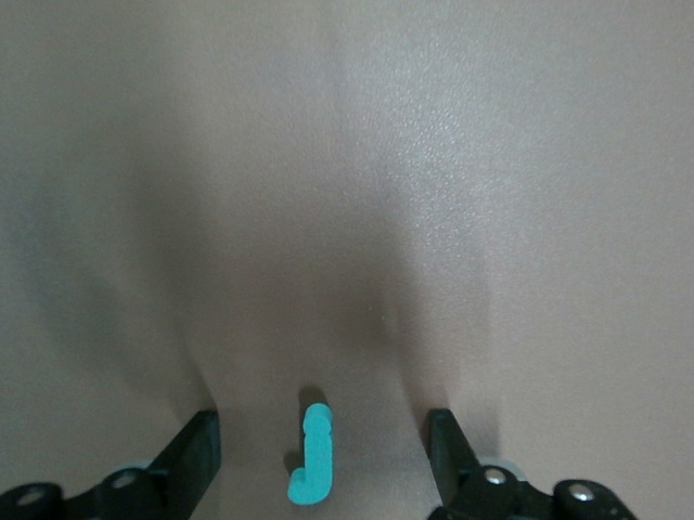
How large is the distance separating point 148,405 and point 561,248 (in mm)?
151

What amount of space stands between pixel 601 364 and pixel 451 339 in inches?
2.08

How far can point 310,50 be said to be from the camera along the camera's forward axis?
0.430 ft

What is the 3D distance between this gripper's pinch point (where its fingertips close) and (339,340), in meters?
0.043

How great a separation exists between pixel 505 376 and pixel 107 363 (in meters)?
0.138

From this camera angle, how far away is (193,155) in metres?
0.135

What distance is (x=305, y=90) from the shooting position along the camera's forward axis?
0.435ft

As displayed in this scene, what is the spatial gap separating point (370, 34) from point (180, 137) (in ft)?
0.224

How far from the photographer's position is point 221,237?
13.9 cm

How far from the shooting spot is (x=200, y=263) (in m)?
0.140

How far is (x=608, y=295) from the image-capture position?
141 mm

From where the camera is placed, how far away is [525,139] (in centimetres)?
13.4

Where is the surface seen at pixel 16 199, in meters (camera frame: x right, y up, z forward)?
(-0.110, 0.021, 0.137)

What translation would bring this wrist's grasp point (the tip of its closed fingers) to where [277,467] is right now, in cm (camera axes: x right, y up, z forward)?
(-1.6, -1.0, -1.5)

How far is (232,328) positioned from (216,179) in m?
0.050

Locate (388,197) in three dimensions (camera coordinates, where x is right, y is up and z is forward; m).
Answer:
(0.012, 0.022, 0.137)

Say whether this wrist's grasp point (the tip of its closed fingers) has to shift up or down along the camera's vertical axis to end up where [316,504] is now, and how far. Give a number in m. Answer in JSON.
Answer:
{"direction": "down", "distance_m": 0.025}

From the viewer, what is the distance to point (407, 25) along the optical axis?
13.0cm

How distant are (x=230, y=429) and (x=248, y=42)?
12.9 cm

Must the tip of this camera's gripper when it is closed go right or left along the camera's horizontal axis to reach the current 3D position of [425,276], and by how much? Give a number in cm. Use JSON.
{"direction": "right", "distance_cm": 3.5}

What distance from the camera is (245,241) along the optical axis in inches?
5.46

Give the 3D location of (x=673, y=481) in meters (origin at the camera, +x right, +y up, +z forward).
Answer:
(0.116, -0.078, 0.149)
